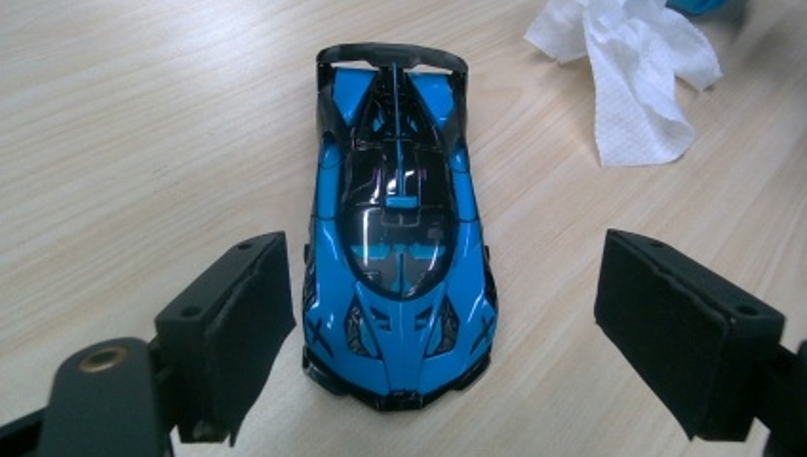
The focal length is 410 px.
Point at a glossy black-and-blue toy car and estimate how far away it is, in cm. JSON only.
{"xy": [402, 313], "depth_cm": 13.8}
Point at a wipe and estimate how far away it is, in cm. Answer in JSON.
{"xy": [642, 44], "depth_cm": 24.5}
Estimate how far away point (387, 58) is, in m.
0.186
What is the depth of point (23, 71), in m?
0.196
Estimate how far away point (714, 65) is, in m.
0.250
